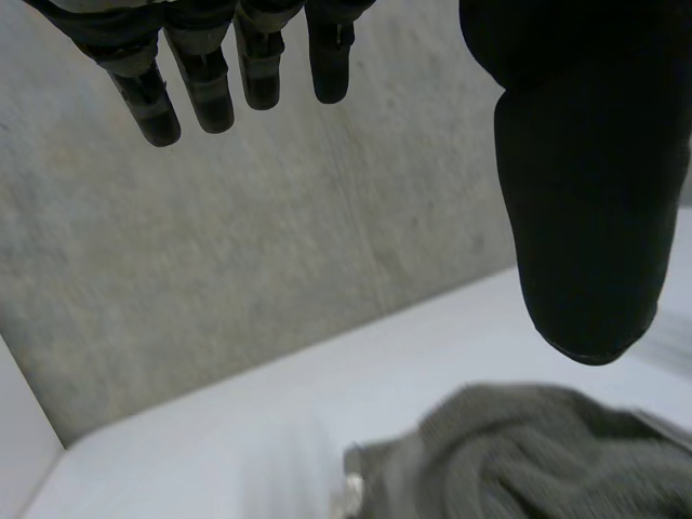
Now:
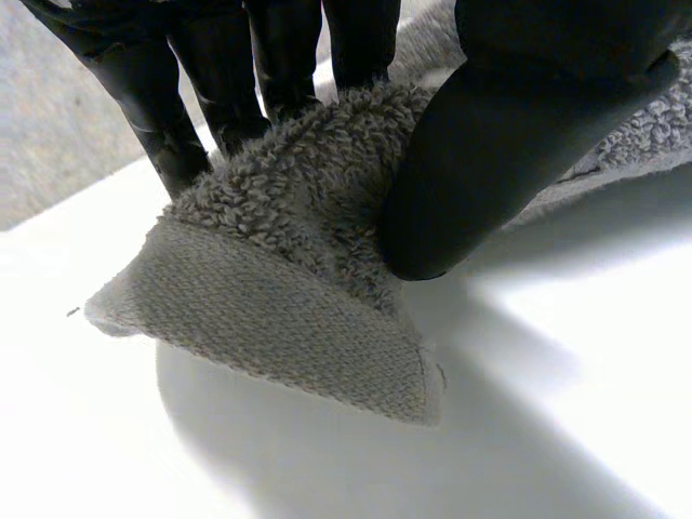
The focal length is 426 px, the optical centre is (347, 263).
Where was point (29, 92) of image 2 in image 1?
[227, 299]
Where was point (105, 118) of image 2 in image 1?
[273, 321]
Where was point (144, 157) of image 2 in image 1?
[294, 354]
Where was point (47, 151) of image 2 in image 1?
[225, 341]
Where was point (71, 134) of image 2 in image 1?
[246, 330]
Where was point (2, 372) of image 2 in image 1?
out of view
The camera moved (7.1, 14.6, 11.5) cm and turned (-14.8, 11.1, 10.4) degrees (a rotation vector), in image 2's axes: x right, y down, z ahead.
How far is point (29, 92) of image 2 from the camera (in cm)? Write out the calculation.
Same point in image 1: (227, 299)
Lens distortion: small
With the camera's turn undone = (227, 299) rotated by (14.8, -11.1, -10.4) degrees = (130, 218)
Disparity in y = 218 − 92 = 126 px
Pixels from centre = 218 − 263 = -45 px
Depth = (focal length × move down − pixels from centre × move ahead) / disparity = (426 × 14.6 − (-45) × 11.5) / 126 = (6219.6 − (-517.5)) / 126 = 6737.1 / 126 = 53.5 cm
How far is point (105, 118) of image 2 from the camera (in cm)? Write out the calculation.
Same point in image 1: (273, 321)
Lens distortion: small
With the camera's turn undone = (273, 321) rotated by (14.8, -11.1, -10.4) degrees = (187, 232)
Disparity in y = 232 − 118 = 114 px
Pixels from centre = 232 − 263 = -31 px
Depth = (focal length × move down − pixels from centre × move ahead) / disparity = (426 × 14.6 − (-31) × 11.5) / 114 = (6219.6 − (-356.5)) / 114 = 6576.1 / 114 = 57.7 cm
